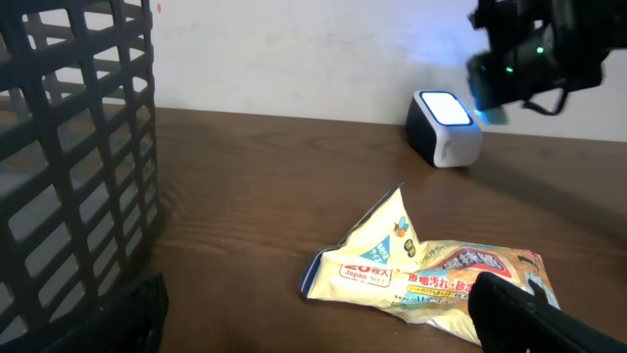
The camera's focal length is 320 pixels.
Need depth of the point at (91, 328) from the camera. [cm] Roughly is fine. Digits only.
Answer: 7
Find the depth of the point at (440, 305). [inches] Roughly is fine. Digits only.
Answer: 10
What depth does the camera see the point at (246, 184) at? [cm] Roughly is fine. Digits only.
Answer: 41
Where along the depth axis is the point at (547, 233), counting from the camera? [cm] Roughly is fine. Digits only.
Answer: 39
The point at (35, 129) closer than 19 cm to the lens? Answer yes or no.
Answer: yes
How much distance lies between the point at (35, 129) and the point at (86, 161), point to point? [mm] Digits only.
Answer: 52
